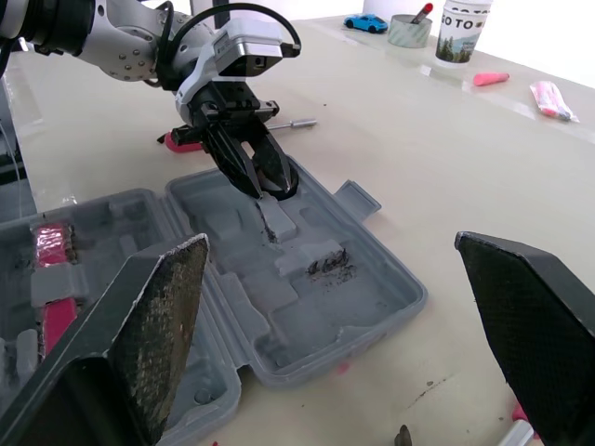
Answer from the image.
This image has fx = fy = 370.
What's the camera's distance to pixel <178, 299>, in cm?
7.8
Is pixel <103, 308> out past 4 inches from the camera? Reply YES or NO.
NO
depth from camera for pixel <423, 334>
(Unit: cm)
22.1
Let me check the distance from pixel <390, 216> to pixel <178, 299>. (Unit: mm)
246
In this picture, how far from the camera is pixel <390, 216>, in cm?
30.1
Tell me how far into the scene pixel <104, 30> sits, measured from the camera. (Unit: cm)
27.7
